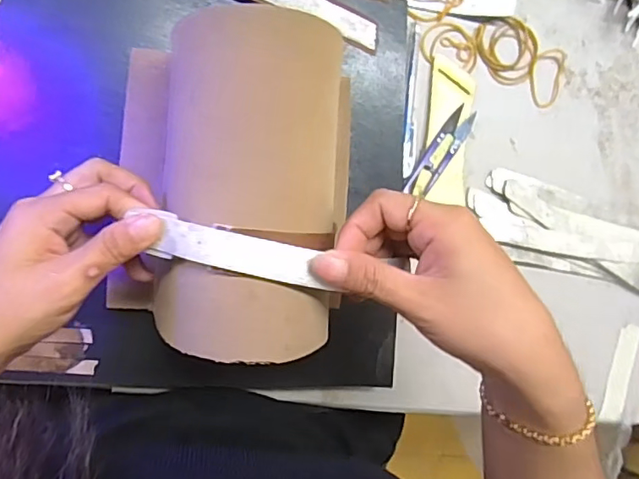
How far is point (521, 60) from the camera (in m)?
0.448
